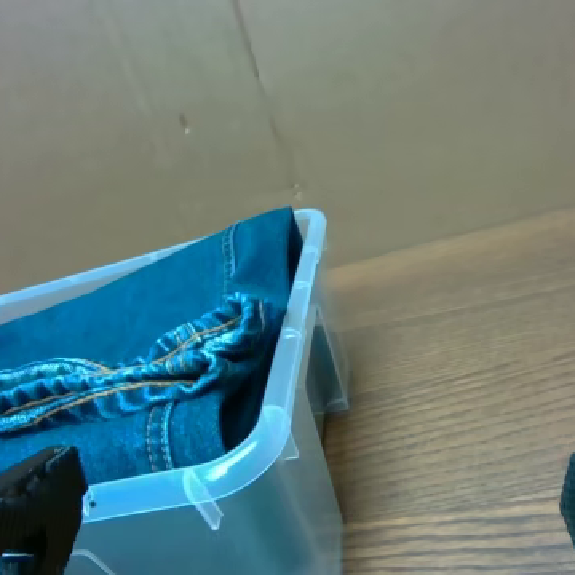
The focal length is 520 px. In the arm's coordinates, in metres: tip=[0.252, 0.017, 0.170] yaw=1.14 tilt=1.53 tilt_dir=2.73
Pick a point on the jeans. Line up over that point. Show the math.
Jeans: pixel (56, 398)
Going straight down, the gripper lands: below the picture
Gap right in the picture ≈ -0.152 m
Gap up in the picture ≈ 0.129 m
Picture right, in the arm's axes = (cos(yaw), sin(yaw)) = (cos(1.14), sin(1.14)) = (0.418, 0.909)
Picture up, in the arm's axes = (-sin(yaw), cos(yaw)) = (-0.909, 0.418)
Move = gap right × picture right + gap up × picture up = -0.152 × (0.418, 0.909) + 0.129 × (-0.909, 0.418) = (-0.181, -0.084) m
Target = tip + move = (0.252, 0.017) + (-0.181, -0.084) = (0.071, -0.067) m
Length of the move = √((-0.181)² + (-0.084)²) = 0.200 m
Lined up already (within 0.02 m)? 0.200 ≥ 0.02, so no
